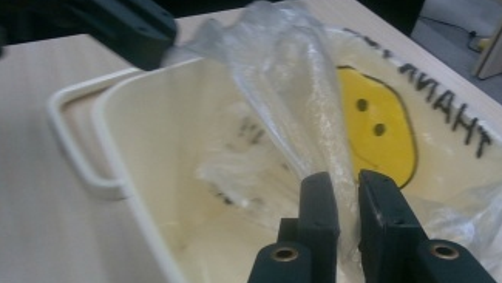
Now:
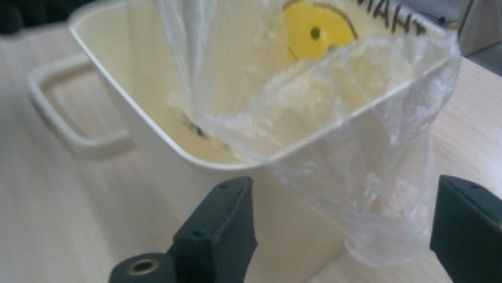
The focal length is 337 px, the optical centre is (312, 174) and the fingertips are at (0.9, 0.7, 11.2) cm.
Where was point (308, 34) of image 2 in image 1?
[353, 104]
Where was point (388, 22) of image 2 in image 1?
[449, 118]
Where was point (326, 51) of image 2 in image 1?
[373, 129]
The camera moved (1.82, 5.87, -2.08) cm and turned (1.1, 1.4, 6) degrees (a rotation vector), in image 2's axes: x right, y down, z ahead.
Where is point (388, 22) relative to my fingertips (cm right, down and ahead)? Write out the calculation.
In image 1: (449, 118)
Lens distortion: small
Without the rotation = (449, 118) rotated by (-1.1, -1.4, -6) degrees = (433, 112)
Parallax in y = 112 - 22 = 90 px
Pixels from centre = 112 - 174 = -62 px
Depth = (focal length * move down - pixels from centre * move ahead) / parallax = (337 * 5.87 - (-62) * (-2.08)) / 90 = (1978.19 - 128.96) / 90 = 1849.23 / 90 = 20.5 cm
Right of the camera = (x - centre x) * depth / focal length = (388 - 312) * 20.5 / 337 = 4.6 cm
Down from the camera = (y - centre y) * depth / focal length = (22 - 174) * 20.5 / 337 = -9.2 cm
Offset = (right, down, depth) - fingertips = (4.6, -9.2, 20.5) - (0.9, 0.7, 11.2) = (3.7, -9.9, 9.3) cm
Between the fingers? no
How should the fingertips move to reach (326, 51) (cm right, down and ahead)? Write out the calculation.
In image 1: (373, 129)
Lens distortion: small
Without the rotation = (373, 129) rotated by (-1.1, -1.4, -6) degrees = (360, 130)
Parallax in y = 130 - 51 = 79 px
Pixels from centre = 130 - 174 = -44 px
Depth = (focal length * move down - pixels from centre * move ahead) / parallax = (337 * 5.87 - (-44) * (-2.08)) / 79 = (1978.19 - 91.52) / 79 = 1886.67 / 79 = 23.9 cm
Right of the camera = (x - centre x) * depth / focal length = (326 - 312) * 23.9 / 337 = 1.0 cm
Down from the camera = (y - centre y) * depth / focal length = (51 - 174) * 23.9 / 337 = -8.7 cm
Offset = (right, down, depth) - fingertips = (1.0, -8.7, 23.9) - (0.9, 0.7, 11.2) = (0.1, -9.4, 12.7) cm
Between the fingers? no
